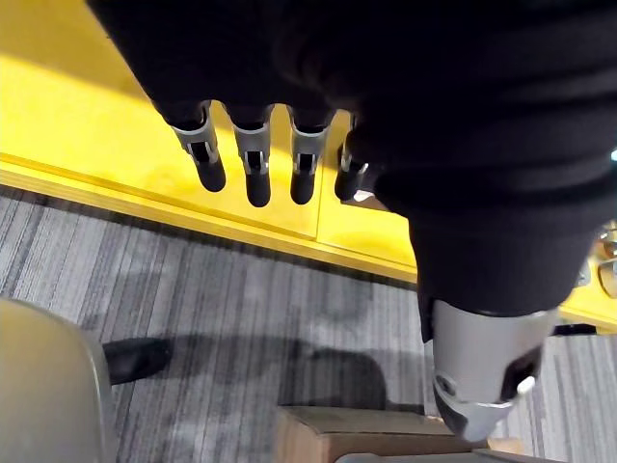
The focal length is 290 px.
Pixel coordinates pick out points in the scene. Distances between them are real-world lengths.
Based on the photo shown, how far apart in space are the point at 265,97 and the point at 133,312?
53.3cm

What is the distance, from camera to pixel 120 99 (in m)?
0.353

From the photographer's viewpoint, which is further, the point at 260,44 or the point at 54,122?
the point at 54,122

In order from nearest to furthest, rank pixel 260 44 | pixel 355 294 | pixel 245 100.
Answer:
1. pixel 260 44
2. pixel 245 100
3. pixel 355 294

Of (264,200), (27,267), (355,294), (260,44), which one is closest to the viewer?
(260,44)

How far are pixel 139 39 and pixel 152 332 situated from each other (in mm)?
532

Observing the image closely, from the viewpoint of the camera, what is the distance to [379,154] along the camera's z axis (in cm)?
6.1

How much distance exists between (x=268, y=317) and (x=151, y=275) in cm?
22.6

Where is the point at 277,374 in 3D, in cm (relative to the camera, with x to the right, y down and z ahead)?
(-7.0, 25.0, 55.2)

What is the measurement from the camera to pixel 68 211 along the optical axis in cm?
50.4

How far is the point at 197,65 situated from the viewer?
74 millimetres

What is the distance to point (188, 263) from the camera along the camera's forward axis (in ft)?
1.806

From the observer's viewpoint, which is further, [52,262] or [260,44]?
[52,262]

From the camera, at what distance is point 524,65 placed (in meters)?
0.041

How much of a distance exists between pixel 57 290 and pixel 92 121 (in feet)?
0.979

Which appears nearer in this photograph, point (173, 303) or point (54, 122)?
point (54, 122)

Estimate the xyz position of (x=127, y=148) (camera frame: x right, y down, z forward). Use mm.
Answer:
(-219, -111, 342)

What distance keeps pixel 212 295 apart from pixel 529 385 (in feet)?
1.779

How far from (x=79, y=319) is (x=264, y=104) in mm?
550

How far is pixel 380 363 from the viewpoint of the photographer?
63.4cm

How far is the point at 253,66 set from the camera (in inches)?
2.77

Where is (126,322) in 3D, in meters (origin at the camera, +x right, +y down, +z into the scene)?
(-0.314, 0.134, 0.490)

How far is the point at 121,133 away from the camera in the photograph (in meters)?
0.344
